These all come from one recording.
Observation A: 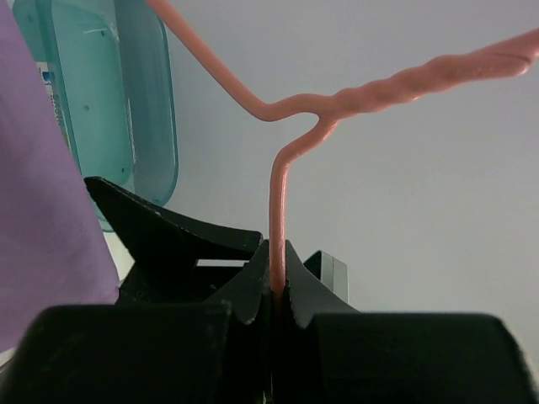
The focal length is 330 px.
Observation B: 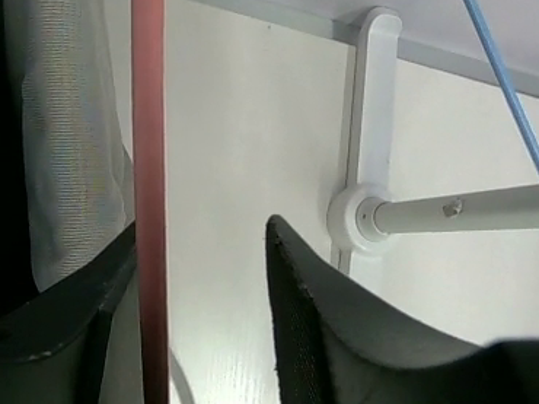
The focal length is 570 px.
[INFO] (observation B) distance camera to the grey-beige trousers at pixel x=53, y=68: 152 mm
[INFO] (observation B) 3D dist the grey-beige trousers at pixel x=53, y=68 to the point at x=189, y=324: 313 mm
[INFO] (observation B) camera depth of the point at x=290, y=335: 107 mm
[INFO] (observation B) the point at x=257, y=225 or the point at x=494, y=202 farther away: the point at x=257, y=225
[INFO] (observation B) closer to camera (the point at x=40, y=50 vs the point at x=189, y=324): the point at x=40, y=50
